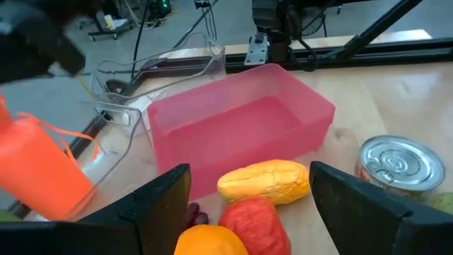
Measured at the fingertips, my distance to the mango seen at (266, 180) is 16.2 cm.
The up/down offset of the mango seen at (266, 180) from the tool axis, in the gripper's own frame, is 8.9 cm down.
